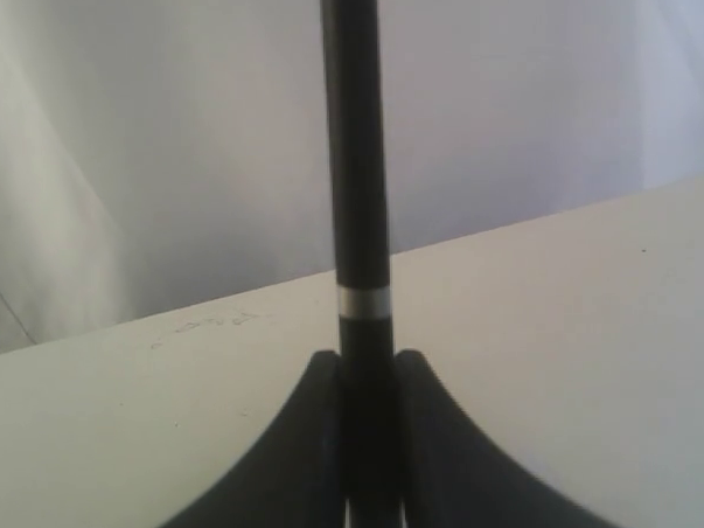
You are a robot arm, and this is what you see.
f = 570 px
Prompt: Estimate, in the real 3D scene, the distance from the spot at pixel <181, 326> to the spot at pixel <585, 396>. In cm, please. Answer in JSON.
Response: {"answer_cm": 31.1}

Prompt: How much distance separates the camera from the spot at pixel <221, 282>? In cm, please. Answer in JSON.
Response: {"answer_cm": 56.5}

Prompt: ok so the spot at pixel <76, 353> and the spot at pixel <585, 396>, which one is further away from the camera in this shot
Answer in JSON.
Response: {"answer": "spot at pixel <76, 353>"}

